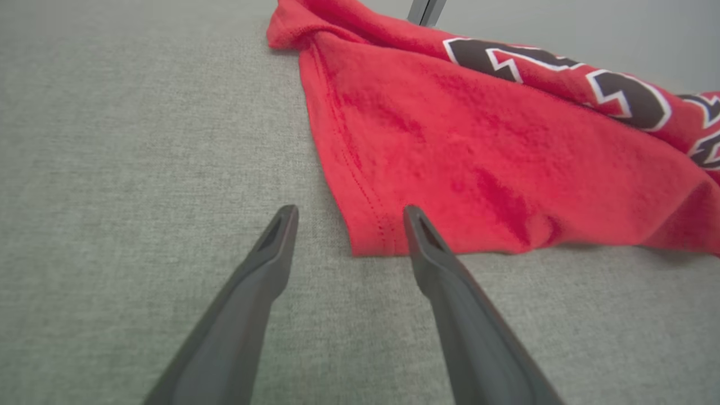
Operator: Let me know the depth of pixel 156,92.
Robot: about 15.1 cm
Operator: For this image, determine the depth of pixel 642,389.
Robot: about 11.2 cm
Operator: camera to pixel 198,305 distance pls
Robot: about 9.9 cm
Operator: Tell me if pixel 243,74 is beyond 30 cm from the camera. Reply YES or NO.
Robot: NO
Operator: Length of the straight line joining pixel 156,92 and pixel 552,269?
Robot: about 23.0 cm
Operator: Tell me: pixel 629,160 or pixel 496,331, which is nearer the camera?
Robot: pixel 496,331
